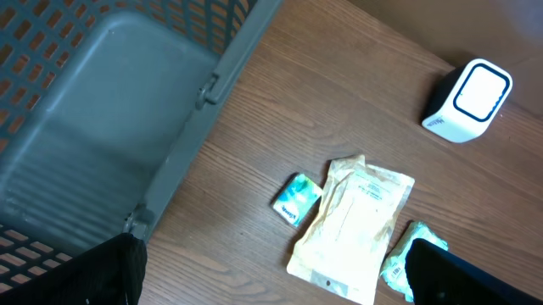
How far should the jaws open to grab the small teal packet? ~50 millimetres
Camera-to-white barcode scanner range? ~458 millimetres
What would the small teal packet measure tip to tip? ~73 millimetres
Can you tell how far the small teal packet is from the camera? ~440 millimetres
